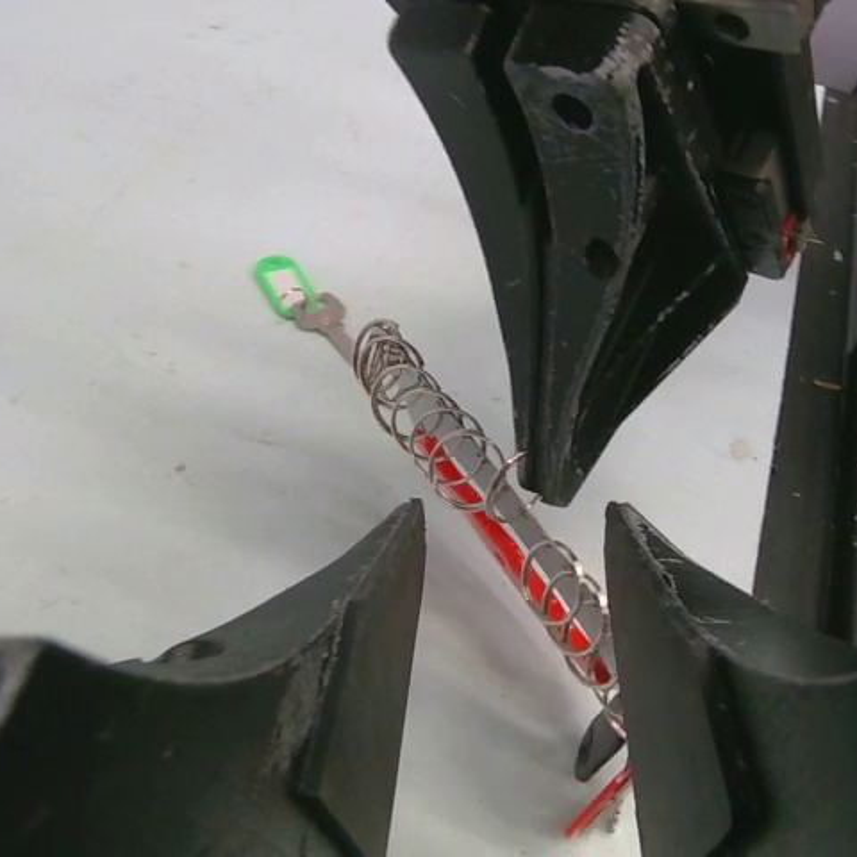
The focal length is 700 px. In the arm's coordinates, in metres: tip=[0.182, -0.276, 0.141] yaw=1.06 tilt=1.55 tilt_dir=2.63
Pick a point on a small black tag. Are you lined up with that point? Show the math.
Small black tag: pixel (599, 743)
Spot straight below the gripper: (482, 708)
Error right in the picture: about 0.040 m
Error up in the picture: about -0.013 m
Picture right, in the arm's axes = (cos(yaw), sin(yaw)) = (cos(1.06), sin(1.06)) = (0.489, 0.872)
Picture up, in the arm's axes = (-sin(yaw), cos(yaw)) = (-0.872, 0.489)
Move = error right * picture right + error up * picture up = 0.040 * (0.489, 0.872) + (-0.013) * (-0.872, 0.489) = (0.031, 0.029) m
Goal = tip + move = (0.182, -0.276) + (0.031, 0.029) = (0.213, -0.247) m
Distance to move = sqrt(0.031^2 + 0.029^2) = 0.042 m
Lined up (within 0.02 m)? 0.042 >= 0.02, so no
